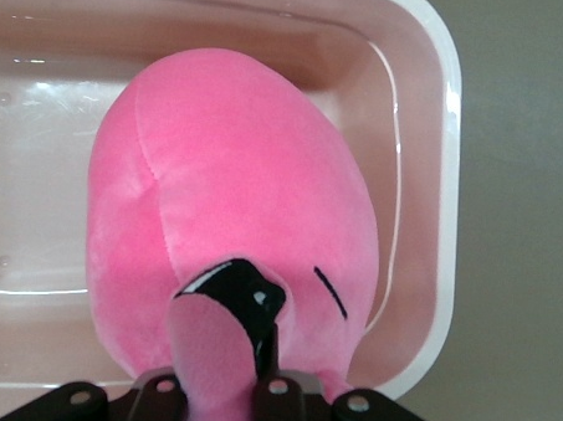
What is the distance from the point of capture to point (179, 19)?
0.28m

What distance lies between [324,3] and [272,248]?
6.04 inches

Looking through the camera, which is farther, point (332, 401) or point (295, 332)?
point (295, 332)

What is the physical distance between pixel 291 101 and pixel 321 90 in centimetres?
17.7

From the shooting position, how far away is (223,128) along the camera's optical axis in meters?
0.20

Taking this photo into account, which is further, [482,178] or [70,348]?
[482,178]

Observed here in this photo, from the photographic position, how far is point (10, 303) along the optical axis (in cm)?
34.8

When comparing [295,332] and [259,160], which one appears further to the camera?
[259,160]

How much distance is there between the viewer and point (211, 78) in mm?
210

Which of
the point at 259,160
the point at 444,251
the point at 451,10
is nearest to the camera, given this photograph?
the point at 259,160

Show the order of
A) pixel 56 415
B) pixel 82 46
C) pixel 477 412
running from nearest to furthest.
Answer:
1. pixel 56 415
2. pixel 82 46
3. pixel 477 412

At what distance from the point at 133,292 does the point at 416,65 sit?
0.20m

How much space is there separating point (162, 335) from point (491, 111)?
38.1cm

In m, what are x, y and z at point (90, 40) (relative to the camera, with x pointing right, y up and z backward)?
(-0.131, 0.117, -0.319)

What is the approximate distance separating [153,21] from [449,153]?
0.628ft

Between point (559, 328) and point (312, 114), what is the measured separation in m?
0.41

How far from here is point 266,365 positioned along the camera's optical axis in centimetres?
13.4

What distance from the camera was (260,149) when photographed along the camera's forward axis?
0.19m

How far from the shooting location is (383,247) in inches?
12.40

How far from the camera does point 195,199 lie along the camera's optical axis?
182 mm

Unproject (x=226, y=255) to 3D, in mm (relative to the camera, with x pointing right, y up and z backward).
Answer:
(-19, -15, -169)

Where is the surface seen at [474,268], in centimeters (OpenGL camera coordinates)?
(17.8, -5.4, -45.1)

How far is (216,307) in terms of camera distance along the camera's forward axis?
0.447 feet
